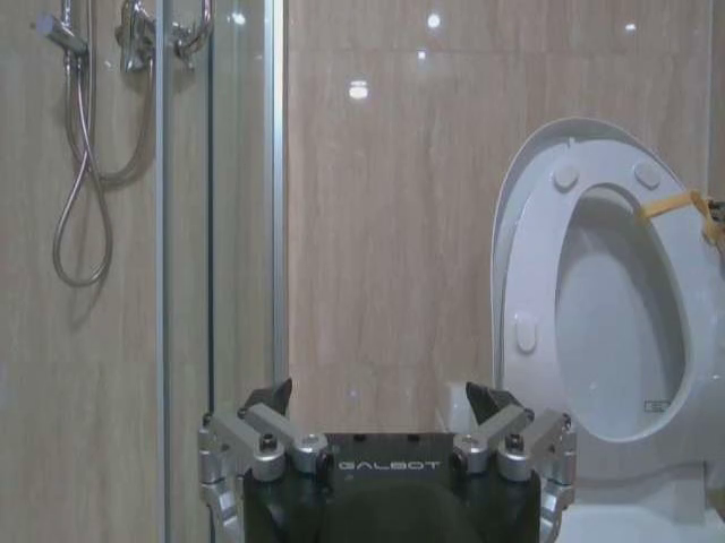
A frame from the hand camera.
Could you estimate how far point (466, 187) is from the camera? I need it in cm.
About 90.5 cm.

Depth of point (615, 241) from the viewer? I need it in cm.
About 64.9 cm.

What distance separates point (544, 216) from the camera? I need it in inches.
About 24.7 in.

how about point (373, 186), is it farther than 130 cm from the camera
No.

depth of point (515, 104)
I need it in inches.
About 36.1 in.

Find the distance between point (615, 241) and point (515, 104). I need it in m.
About 0.392 m.

